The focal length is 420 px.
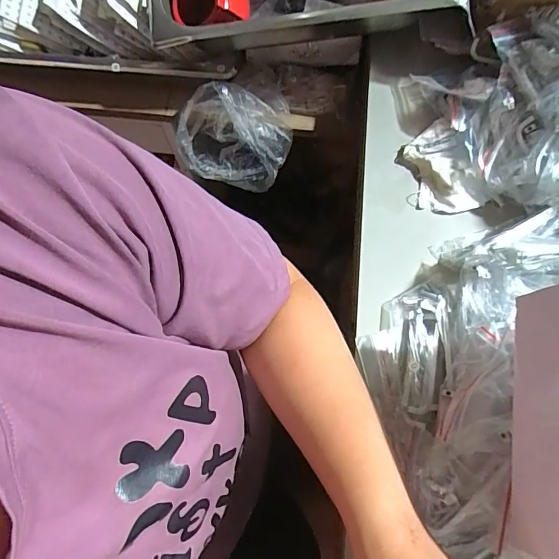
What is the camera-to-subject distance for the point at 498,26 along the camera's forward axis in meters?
0.409

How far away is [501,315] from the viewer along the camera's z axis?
348 mm

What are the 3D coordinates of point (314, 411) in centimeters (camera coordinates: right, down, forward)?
(2.4, 8.9, 28.4)

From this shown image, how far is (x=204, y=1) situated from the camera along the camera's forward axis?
1.671 feet

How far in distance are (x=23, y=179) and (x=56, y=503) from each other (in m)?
0.150

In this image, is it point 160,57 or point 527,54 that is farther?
point 160,57

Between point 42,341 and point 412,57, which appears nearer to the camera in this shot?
point 42,341

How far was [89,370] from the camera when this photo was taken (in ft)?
0.645

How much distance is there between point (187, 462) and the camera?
0.258 meters

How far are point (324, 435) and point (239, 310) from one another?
0.326 feet

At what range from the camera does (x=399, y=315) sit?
1.317ft

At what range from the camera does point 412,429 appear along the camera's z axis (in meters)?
0.358

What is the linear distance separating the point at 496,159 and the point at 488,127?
0.041 metres

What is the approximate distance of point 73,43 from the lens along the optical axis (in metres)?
0.509

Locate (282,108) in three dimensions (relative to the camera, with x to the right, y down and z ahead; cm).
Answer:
(0.4, -21.9, 54.0)

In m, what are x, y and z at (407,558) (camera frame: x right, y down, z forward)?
(0.067, 0.145, 0.219)

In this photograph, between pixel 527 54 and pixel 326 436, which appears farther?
pixel 527 54

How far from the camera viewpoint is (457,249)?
0.419 m

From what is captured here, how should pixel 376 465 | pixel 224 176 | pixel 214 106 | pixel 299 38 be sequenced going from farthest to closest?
pixel 224 176, pixel 214 106, pixel 299 38, pixel 376 465

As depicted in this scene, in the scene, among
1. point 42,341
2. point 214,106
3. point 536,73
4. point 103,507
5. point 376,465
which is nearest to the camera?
point 42,341

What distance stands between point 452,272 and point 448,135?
0.490 feet

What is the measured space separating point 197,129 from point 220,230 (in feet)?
1.127

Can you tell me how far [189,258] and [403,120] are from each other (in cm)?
34.0
